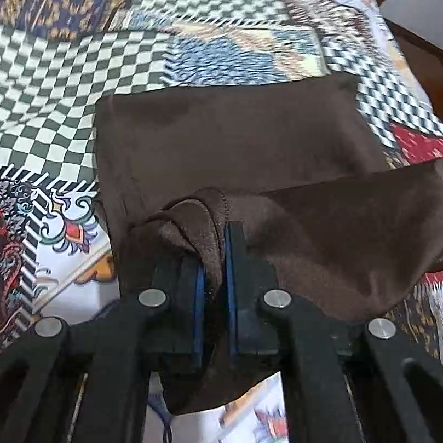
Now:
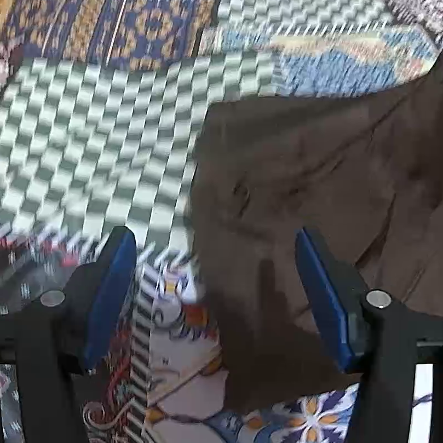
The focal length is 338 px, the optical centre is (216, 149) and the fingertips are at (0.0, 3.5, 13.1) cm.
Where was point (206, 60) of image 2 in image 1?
[114, 35]
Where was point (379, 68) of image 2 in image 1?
[261, 57]
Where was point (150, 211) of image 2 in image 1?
[47, 149]
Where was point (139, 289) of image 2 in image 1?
[32, 208]
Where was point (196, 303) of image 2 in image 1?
[75, 222]
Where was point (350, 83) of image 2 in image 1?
[228, 65]
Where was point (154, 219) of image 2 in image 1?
[50, 156]
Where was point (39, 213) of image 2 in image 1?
out of view
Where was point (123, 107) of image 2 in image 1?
[39, 67]
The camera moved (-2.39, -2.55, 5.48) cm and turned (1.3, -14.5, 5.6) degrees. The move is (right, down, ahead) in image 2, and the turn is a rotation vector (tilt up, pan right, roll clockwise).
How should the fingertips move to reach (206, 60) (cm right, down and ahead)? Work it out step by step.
Same point in image 1: (114, 35)
Lens distortion: too large to triangulate
Estimated depth ≈ 31.0 cm
Right of the camera = (x − centre x) × depth ÷ focal length = (206 − 216) × 31.0 ÷ 338 = -0.9 cm
Down from the camera = (y − centre y) × depth ÷ focal length = (60 − 149) × 31.0 ÷ 338 = -8.2 cm
From the fingertips = (right, down, depth) − fingertips = (-0.9, -8.2, 31.0) − (0.0, 3.5, 13.1) = (-0.9, -11.7, 17.9) cm
If I closed now, would that point be between the fingertips? no
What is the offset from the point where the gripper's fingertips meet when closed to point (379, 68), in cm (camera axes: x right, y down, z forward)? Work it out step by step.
Same point in image 1: (261, 57)
Lens distortion: too large to triangulate
Estimated depth ≈ 27.9 cm
Right of the camera ≈ 15.0 cm
Down from the camera ≈ -7.4 cm
From the fingertips = (right, down, depth) − fingertips = (15.0, -7.4, 27.9) − (0.0, 3.5, 13.1) = (15.0, -10.9, 14.8) cm
If I closed now, would that point be between the fingertips? no
